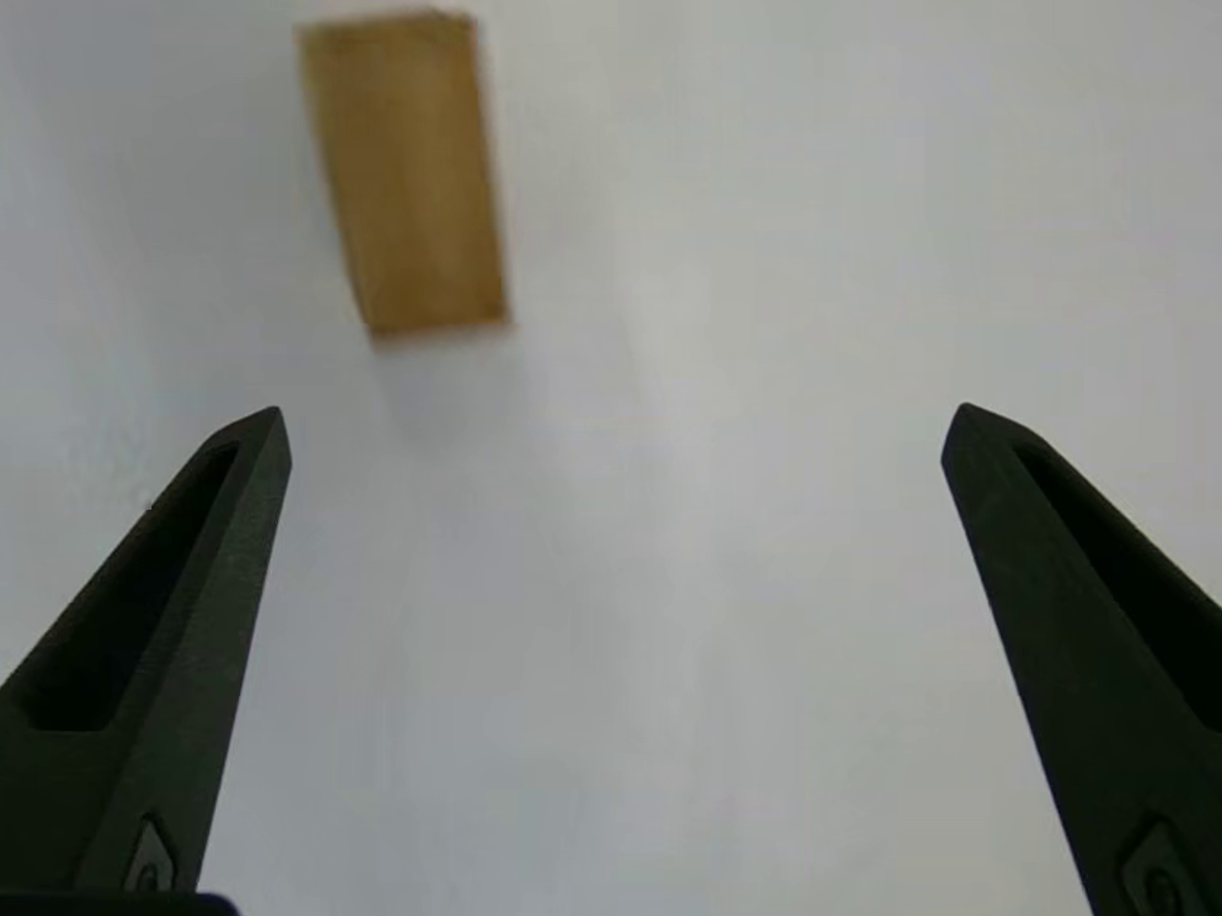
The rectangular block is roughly 3 centimeters across.
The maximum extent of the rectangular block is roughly 6 centimeters.
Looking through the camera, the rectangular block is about 19 centimeters away.
